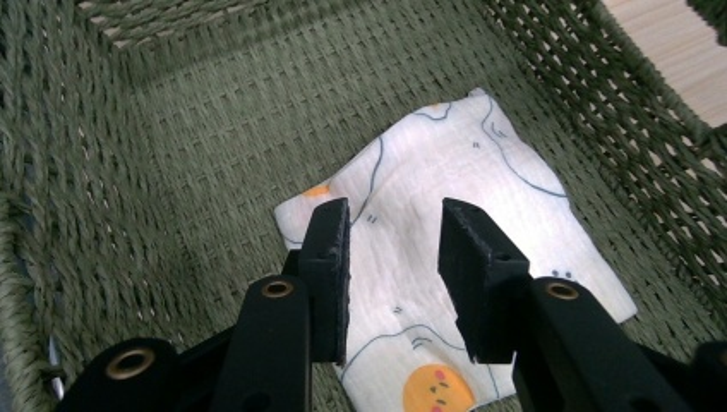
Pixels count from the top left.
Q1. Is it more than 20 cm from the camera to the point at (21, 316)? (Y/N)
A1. N

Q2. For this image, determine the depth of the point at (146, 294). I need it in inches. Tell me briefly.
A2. The z-distance from the camera to the point at (146, 294) is 6.3 in.

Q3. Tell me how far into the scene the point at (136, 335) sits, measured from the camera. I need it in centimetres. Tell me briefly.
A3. From the lens, the point at (136, 335) is about 14.3 cm away.

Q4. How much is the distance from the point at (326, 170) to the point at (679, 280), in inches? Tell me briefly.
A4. The point at (679, 280) lies at a distance from the point at (326, 170) of about 8.3 in.

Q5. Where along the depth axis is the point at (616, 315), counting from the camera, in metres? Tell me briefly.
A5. The point at (616, 315) appears at a camera distance of 0.191 m.

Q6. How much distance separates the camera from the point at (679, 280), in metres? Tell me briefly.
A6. The camera sees the point at (679, 280) at a depth of 0.205 m.

